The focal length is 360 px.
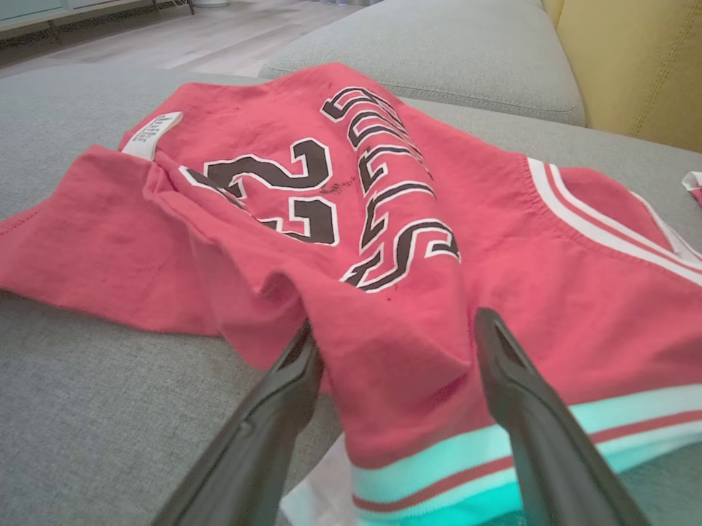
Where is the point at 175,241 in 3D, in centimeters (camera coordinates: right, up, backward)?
(-8.3, 1.0, -18.4)

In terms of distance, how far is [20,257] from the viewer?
0.562 ft

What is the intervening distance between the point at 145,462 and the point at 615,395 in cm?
17.0

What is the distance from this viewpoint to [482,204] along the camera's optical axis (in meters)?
0.20

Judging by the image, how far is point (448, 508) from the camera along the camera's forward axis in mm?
98

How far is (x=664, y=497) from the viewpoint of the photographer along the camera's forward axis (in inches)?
4.03

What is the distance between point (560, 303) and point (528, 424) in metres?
0.09

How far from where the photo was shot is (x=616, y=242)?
15.3cm

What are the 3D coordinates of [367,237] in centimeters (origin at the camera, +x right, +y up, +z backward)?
(0.8, 1.2, -17.1)

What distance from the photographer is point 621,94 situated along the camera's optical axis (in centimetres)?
47.1

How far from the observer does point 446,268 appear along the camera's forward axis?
131 millimetres

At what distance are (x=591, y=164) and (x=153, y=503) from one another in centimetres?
33.2

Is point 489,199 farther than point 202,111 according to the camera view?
No

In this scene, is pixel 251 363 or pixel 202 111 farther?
pixel 202 111

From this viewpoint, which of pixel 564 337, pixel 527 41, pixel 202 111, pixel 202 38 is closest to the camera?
pixel 564 337

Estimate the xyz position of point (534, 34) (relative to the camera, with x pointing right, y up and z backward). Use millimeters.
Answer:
(414, 519, -798)

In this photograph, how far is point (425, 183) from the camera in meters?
0.17

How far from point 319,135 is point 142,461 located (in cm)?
18.7

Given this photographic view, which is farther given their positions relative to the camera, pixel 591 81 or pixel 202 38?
pixel 202 38

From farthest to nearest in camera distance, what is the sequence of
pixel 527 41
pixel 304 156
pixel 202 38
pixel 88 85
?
1. pixel 202 38
2. pixel 527 41
3. pixel 88 85
4. pixel 304 156

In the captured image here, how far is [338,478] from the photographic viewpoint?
12.0 centimetres

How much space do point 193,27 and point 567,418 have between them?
3.03 meters
